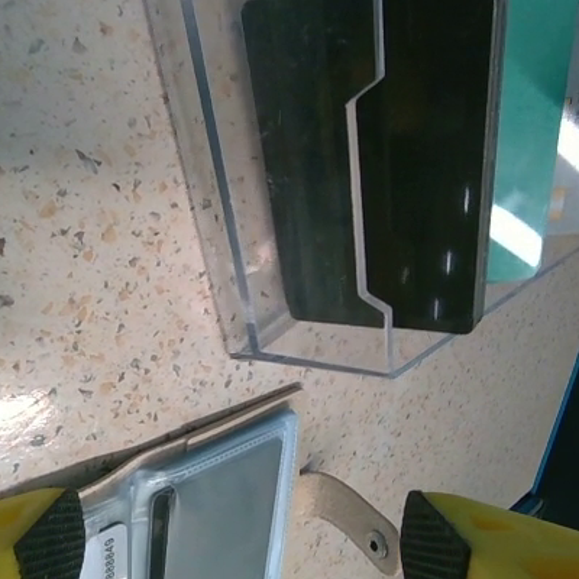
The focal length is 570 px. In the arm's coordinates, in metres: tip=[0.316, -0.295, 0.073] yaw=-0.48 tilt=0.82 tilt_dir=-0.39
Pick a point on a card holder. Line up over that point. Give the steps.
Card holder: at (206, 531)
Going straight down, the gripper lands at: (54, 386)
Error right in the picture ≈ 0.035 m
Error up in the picture ≈ -0.064 m
Picture right, in the arm's axes = (cos(yaw), sin(yaw)) = (cos(-0.48), sin(-0.48)) = (0.887, -0.462)
Picture up, in the arm's axes = (-sin(yaw), cos(yaw)) = (0.462, 0.887)
Move = error right × picture right + error up × picture up = 0.035 × (0.887, -0.462) + (-0.064) × (0.462, 0.887) = (0.001, -0.073) m
Target = tip + move = (0.316, -0.295) + (0.001, -0.073) = (0.317, -0.368) m
Distance to move = √(0.001² + (-0.073)²) = 0.073 m
Lined up before moving (within 0.02 m)? 0.073 ≥ 0.02, so no
